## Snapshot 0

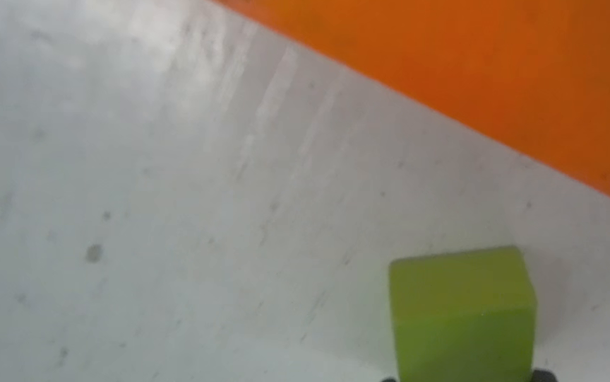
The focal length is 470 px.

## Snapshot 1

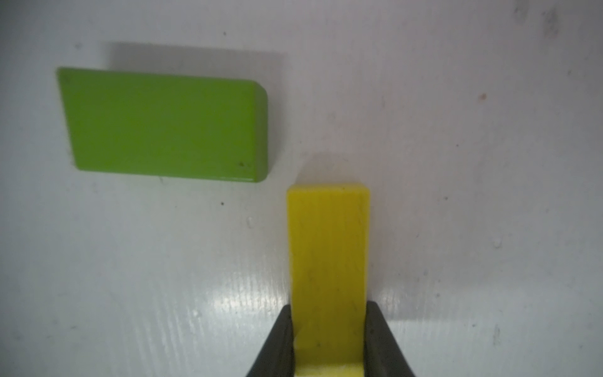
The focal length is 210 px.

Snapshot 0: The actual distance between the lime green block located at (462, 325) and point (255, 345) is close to four centimetres.
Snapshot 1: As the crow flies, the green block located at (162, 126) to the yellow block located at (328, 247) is seven centimetres.
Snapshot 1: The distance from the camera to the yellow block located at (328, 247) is seven centimetres.
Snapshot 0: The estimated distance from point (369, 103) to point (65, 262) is five centimetres.
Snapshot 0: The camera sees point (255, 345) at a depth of ten centimetres.
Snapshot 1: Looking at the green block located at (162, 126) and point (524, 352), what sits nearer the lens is the green block located at (162, 126).
